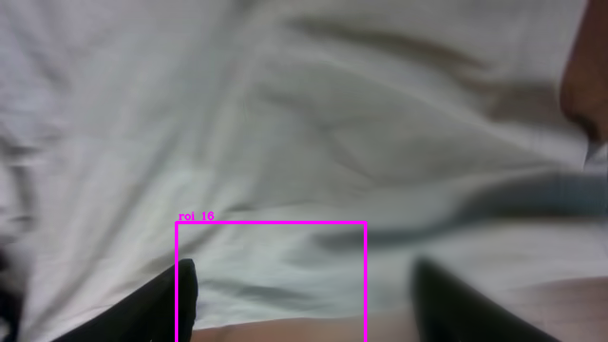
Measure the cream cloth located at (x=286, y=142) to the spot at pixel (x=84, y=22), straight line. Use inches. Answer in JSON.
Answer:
{"value_in": 7.9}
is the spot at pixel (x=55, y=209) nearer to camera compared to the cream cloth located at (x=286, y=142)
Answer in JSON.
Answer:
{"value": false}
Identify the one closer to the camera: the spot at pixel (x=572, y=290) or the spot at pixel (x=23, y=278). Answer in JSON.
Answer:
{"value": "spot at pixel (x=572, y=290)"}
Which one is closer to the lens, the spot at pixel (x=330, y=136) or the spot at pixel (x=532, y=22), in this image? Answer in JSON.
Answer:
{"value": "spot at pixel (x=532, y=22)"}
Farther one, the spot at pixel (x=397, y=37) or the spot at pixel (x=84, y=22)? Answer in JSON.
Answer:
{"value": "spot at pixel (x=84, y=22)"}
